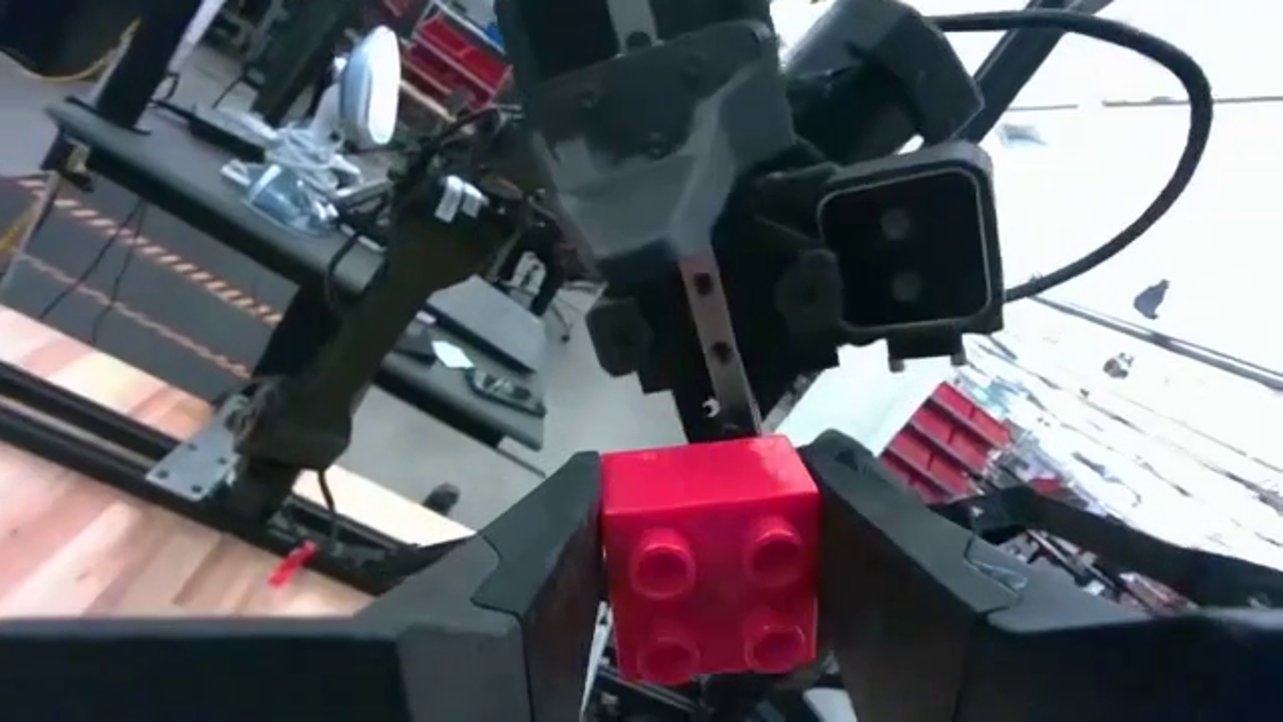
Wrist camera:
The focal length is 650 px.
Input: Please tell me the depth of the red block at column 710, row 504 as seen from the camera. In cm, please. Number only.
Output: 9.4
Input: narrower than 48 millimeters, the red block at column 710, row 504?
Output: yes
